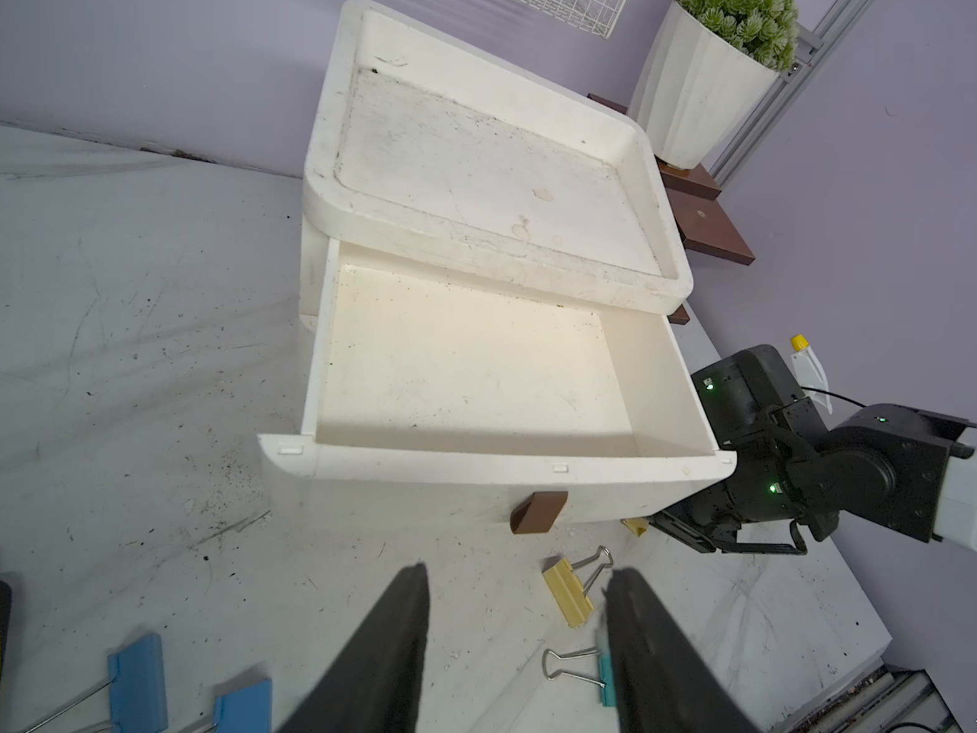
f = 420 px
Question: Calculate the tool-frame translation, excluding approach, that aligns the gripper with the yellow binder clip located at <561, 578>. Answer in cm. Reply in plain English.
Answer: The sideways and vertical offset from the gripper's axis to the yellow binder clip located at <561, 578> is 3.5 cm to the right and 27.7 cm down.

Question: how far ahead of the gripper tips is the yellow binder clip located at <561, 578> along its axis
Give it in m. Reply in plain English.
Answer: The yellow binder clip located at <561, 578> lies ahead of the gripper tips, along the gripper axis, by 0.207 m.

